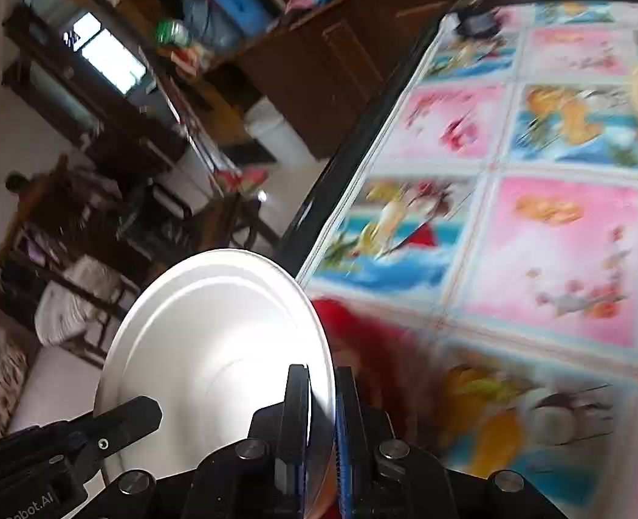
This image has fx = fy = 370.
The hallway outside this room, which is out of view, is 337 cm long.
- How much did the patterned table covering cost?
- Can't tell from the photo.
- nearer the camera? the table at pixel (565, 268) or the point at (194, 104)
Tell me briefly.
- That would be the table at pixel (565, 268).
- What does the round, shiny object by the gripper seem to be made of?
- It seems to be made of metal.
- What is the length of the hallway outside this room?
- The hallway is 337 cm long.
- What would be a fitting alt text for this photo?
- A black robotic gripper at a silvery round dish beside a table with a colourful picture-patterned cover.
